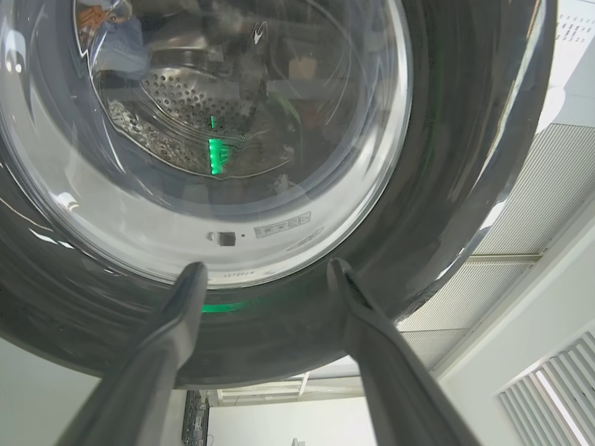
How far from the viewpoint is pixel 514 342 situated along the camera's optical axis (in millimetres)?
1507

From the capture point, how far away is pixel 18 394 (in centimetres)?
58.0

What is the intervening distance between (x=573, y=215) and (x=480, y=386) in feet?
3.288

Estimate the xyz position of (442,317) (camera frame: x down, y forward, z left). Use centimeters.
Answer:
(47.7, 158.0, -72.4)

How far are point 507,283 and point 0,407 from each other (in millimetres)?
1822

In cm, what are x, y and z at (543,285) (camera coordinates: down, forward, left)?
(27.8, 138.7, -108.4)

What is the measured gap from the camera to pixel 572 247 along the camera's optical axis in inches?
49.89

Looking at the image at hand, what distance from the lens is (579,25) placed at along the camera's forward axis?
0.851 feet

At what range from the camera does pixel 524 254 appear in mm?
1367

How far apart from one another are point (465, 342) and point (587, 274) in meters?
0.701

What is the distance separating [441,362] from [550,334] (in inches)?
25.51

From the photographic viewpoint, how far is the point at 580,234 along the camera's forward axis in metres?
1.237

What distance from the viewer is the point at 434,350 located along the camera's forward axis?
1.765 metres

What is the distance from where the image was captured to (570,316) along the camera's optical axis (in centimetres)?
129.7

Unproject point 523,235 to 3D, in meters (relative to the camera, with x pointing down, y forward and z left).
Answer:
(0.050, 1.291, -0.925)

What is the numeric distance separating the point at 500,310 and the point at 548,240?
16.81 inches

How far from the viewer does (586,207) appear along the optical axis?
1230 millimetres
